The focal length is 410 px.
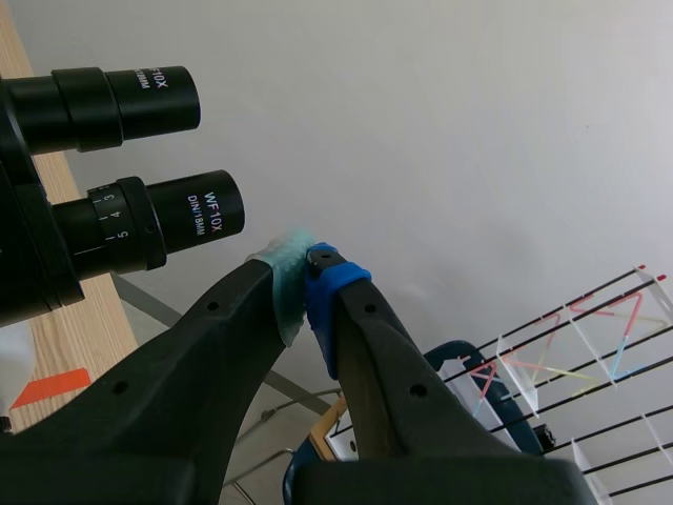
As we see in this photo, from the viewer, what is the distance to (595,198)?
3.324 ft

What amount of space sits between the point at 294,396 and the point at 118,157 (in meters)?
1.078

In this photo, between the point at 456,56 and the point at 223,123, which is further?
the point at 223,123

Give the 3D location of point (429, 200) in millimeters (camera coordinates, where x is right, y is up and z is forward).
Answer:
(227, 131, 1083)

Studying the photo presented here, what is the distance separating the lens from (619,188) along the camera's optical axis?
0.992 meters

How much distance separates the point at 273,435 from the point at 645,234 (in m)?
1.379

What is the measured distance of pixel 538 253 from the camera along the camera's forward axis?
1113 mm

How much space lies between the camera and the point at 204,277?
1.332 meters

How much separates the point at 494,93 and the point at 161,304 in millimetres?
1224

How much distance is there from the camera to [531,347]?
117.6cm

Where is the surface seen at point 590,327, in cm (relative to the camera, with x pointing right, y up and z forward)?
(68.5, -21.4, 112.9)

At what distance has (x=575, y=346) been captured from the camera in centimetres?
117.3

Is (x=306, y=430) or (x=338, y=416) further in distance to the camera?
(x=306, y=430)

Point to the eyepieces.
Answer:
[158,219]

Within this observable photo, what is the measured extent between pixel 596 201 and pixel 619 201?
54 mm

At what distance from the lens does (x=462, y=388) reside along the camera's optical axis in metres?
0.997

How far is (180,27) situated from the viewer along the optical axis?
37.52 inches
